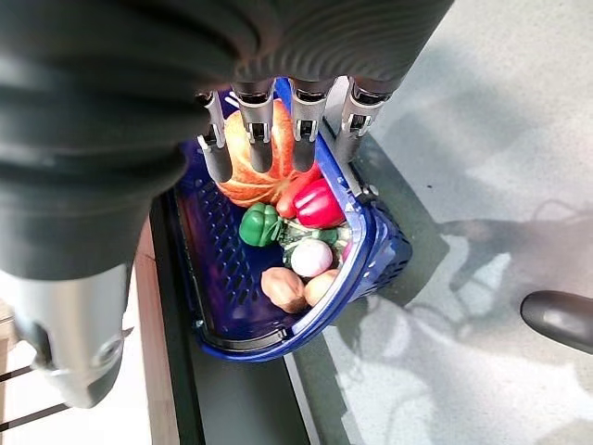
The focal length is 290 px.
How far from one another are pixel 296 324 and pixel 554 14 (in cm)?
64.6

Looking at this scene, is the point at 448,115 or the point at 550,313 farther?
the point at 448,115

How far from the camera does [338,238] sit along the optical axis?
498 millimetres

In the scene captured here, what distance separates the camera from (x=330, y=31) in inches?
2.71

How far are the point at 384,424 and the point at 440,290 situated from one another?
0.30m

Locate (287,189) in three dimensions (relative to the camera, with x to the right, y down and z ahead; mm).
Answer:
(10, -82, 519)

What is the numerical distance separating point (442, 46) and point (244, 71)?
683 mm

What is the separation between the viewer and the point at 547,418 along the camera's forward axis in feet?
1.46

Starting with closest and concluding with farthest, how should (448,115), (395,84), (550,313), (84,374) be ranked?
(84,374), (395,84), (550,313), (448,115)

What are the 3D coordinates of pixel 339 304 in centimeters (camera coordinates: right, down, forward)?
(6.1, 7.3, 31.3)

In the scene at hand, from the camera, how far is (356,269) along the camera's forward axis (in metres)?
0.30

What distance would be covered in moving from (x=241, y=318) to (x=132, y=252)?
408 mm

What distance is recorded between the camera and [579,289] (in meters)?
0.44

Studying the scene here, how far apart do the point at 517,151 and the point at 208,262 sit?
21.40 inches

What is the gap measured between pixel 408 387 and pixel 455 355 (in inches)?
4.45

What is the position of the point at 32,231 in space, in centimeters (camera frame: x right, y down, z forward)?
(-4.3, -0.1, 5.1)

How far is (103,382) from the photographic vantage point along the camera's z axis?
80 mm

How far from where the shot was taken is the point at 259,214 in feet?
1.75

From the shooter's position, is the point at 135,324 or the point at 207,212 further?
the point at 207,212

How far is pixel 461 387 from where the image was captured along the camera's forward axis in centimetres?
52.1

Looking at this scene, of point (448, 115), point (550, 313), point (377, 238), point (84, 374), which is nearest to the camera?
point (84, 374)

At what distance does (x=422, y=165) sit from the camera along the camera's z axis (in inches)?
22.85

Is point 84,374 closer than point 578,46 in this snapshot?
Yes
